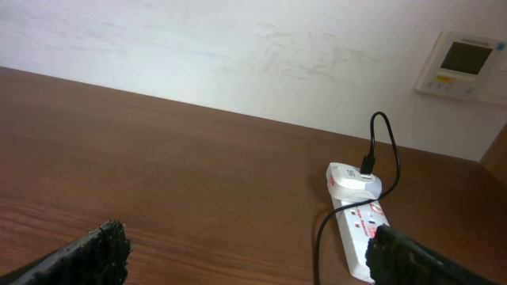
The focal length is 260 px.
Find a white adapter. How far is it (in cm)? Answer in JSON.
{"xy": [352, 186], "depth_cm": 34.8}
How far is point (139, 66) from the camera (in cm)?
59.3
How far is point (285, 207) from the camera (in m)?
0.365
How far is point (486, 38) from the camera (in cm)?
50.3
